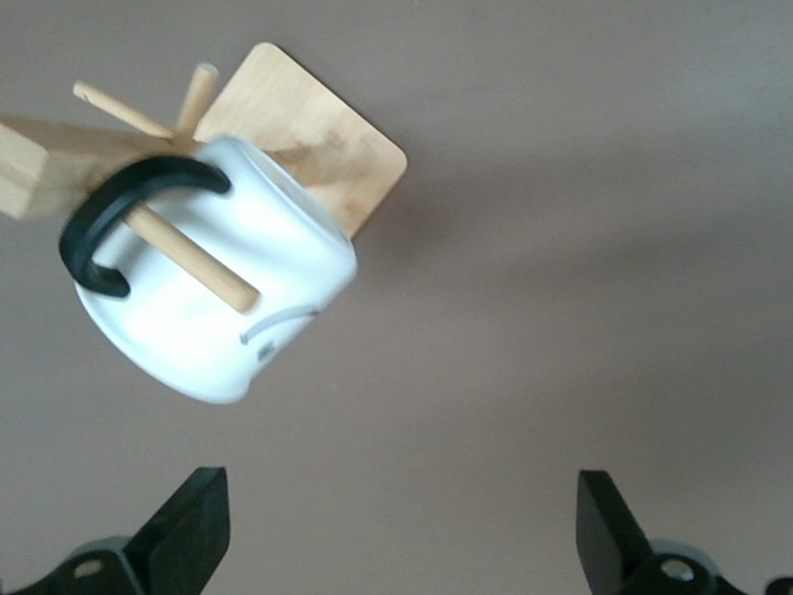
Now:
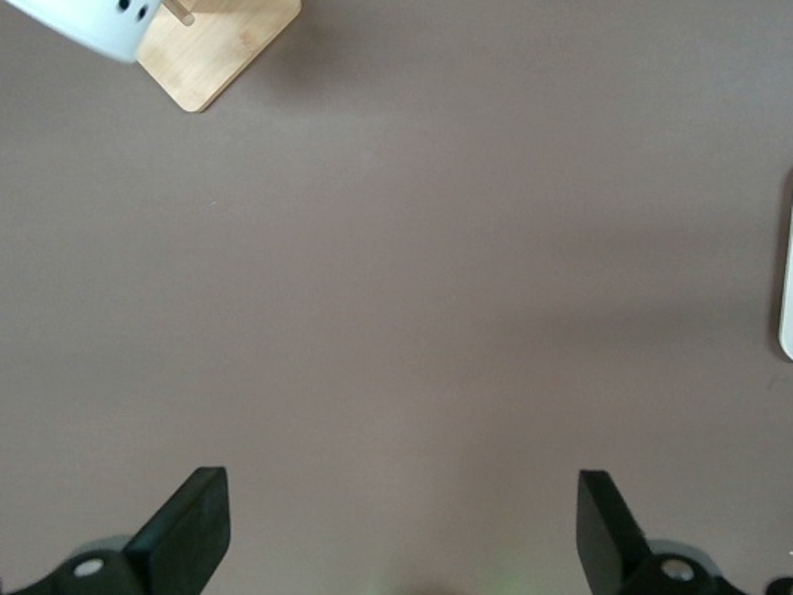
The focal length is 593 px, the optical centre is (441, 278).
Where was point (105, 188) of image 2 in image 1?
hidden
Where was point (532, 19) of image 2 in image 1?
[666, 137]
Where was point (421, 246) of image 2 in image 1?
[570, 398]
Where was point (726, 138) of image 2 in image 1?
out of view
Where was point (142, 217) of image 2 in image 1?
[256, 411]
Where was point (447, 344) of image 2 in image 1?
hidden
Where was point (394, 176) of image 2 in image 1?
[531, 328]
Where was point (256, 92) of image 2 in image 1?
[368, 260]
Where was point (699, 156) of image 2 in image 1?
out of view
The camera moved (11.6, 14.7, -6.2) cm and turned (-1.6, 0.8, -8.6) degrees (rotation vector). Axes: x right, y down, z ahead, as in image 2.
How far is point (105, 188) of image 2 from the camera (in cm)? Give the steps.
Match in image 1: hidden, so can't triangulate
Estimated depth: about 61.4 cm
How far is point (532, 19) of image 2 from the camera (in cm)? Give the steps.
Match in image 1: (666, 137)
Lens distortion: small
With the camera's turn undone = (666, 137) rotated by (1.6, -0.8, 8.6) degrees = (678, 155)
Parallax in x = 678 - 532 = 146 px
Pixels from centre = 678 - 441 = 237 px
Depth = (focal length * move right - pixels from centre * move ahead) / parallax = (593 * 11.6 - 237 * (-6.2)) / 146 = (6878.8 - (-1469.4)) / 146 = 8348.2 / 146 = 57.2 cm
